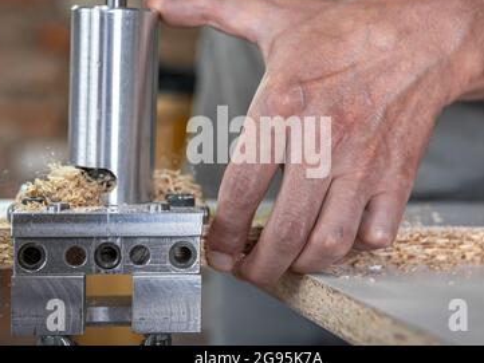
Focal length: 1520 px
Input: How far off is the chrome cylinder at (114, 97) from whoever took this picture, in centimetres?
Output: about 70.9 centimetres
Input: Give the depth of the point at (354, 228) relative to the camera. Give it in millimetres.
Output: about 720 millimetres
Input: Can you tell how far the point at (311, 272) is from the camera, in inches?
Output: about 28.1 inches
